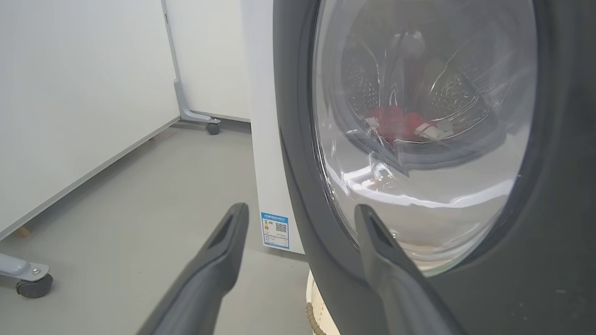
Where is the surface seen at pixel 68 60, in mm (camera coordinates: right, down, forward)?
(-626, -294, 733)

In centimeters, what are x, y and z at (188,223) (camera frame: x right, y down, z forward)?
(-31.2, 16.1, 74.5)

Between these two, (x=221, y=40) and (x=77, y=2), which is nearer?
(x=77, y=2)

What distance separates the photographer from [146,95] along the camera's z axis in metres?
1.018

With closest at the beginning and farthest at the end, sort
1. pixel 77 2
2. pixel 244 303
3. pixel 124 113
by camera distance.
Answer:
pixel 244 303 < pixel 77 2 < pixel 124 113

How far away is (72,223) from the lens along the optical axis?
736mm

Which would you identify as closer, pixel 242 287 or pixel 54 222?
pixel 242 287

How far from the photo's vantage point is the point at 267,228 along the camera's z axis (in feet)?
1.979

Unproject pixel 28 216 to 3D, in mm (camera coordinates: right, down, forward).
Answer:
(-708, 127, 674)

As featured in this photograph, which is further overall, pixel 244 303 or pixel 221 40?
pixel 221 40

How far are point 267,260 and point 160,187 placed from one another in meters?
0.485

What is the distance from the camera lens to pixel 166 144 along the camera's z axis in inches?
45.22

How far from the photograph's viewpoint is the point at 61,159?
0.751 metres

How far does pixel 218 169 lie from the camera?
989mm

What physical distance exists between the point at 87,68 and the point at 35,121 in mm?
214

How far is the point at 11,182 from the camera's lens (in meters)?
0.633

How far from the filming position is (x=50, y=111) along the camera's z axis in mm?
709

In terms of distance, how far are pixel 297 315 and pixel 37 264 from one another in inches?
23.06

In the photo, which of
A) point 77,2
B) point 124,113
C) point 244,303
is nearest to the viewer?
point 244,303

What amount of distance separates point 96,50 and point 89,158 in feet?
1.079

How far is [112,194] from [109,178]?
0.112 meters

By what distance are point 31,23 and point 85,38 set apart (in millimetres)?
139

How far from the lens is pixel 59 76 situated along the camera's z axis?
0.715 meters
